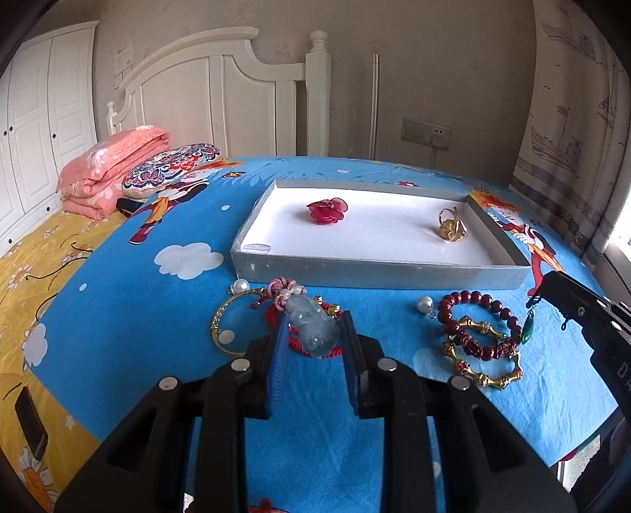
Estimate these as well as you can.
What is the depth value of the red flower brooch located at (326, 211)?
a) 271 millimetres
b) 591 millimetres
Answer: a) 271 millimetres
How far away does the pale jade pendant located at (314, 330) sit from the point where this was shot?
a) 61 millimetres
b) 112 millimetres
Answer: b) 112 millimetres
Compare the point at (271, 446) with the point at (139, 331): which one is closer to the camera?
a) the point at (271, 446)
b) the point at (139, 331)
Answer: a) the point at (271, 446)
Which has the lower depth value, the loose pearl located at (425, 304) or the point at (507, 183)?
a) the loose pearl located at (425, 304)
b) the point at (507, 183)
Answer: a) the loose pearl located at (425, 304)
What depth does the camera see the grey tray located at (375, 274) at?
a) 194 millimetres
b) 89 millimetres
c) 41 millimetres
Answer: a) 194 millimetres
Estimate the true distance between the point at (507, 183) and the pale jade pendant located at (314, 330).
a) 983 millimetres
b) 1864 millimetres
Answer: a) 983 millimetres
Has the point at (379, 229) got more than 580 millimetres of space between it and the camera?
a) Yes
b) No
Answer: b) No
what's the real distance the loose pearl located at (425, 304) to the red flower brooch located at (326, 211)
a) 80 millimetres
b) 42 millimetres
c) 149 millimetres
d) 281 millimetres
Answer: c) 149 millimetres
